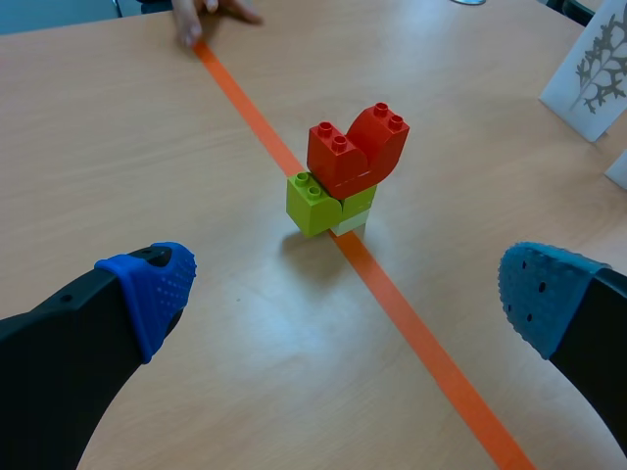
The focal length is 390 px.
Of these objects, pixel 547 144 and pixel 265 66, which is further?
pixel 265 66

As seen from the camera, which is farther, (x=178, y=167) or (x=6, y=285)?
(x=178, y=167)

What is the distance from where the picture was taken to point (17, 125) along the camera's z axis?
365mm

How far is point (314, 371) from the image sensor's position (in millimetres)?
256

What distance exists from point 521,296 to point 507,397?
192 millimetres

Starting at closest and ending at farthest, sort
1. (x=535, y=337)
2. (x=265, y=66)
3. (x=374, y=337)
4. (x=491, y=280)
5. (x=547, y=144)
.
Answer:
(x=535, y=337) → (x=374, y=337) → (x=491, y=280) → (x=547, y=144) → (x=265, y=66)

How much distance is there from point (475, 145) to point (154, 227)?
33.2cm

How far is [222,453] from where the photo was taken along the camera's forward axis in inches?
8.77

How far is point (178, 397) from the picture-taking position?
23.9 centimetres

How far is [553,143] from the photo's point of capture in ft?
1.410

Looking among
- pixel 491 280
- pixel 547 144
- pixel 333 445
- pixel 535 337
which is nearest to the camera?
pixel 535 337

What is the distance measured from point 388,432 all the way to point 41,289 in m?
0.258

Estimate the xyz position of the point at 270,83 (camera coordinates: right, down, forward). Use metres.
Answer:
(-0.053, -0.185, 0.445)

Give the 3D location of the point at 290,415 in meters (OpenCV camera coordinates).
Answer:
(-0.016, 0.107, 0.238)

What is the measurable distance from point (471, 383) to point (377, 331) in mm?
71

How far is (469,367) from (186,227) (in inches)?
9.43

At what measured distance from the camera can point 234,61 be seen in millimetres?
465

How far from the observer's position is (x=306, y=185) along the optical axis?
27.6 centimetres

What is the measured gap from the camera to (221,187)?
343 mm

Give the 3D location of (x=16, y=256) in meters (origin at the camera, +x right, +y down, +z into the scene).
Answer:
(-0.226, 0.010, 0.286)

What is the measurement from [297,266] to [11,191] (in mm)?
250

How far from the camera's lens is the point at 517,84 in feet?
1.633

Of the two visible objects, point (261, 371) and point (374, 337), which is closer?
point (261, 371)
